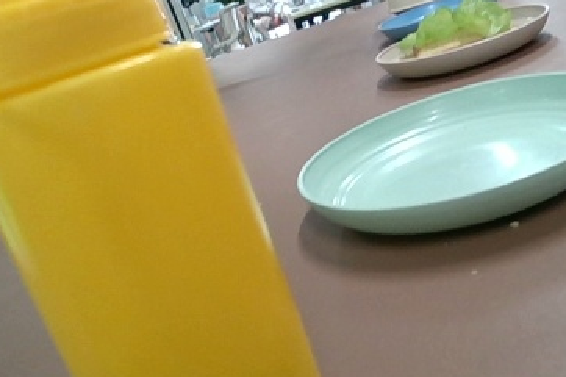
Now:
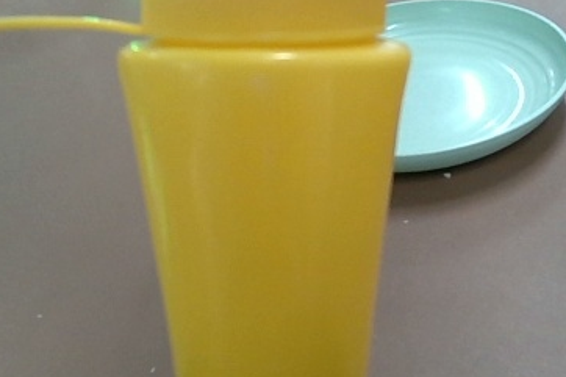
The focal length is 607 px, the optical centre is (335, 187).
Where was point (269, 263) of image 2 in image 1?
moved
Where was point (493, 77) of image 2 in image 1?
[546, 136]
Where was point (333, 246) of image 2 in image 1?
moved
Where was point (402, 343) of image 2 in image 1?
out of view
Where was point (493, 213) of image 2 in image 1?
out of view
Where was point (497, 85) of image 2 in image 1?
[553, 141]
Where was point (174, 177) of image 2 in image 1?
moved
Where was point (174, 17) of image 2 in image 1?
moved
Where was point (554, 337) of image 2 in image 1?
out of view
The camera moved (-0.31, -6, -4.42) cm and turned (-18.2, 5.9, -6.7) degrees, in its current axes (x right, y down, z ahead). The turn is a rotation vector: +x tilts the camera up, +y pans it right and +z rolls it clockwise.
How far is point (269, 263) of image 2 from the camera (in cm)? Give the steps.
Match in image 1: it moved, so can't triangulate
Depth by eye ≈ 7.5 cm
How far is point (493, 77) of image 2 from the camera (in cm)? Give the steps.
Match in image 1: (546, 136)
Lens distortion: small
With the camera's turn undone = (546, 136) rotated by (18.2, -5.9, 6.7) degrees = (507, -42)
Disparity in y = -42 − 77 = -119 px
Pixels from centre = -42 − 187 = -229 px
Depth = (focal length × move down − pixels from centre × move ahead) / disparity = (607 × (-6) − (-229) × (-4.42)) / (-119) = (-3642 − 1012.18) / (-119) = -4654.18 / (-119) = 39.1 cm
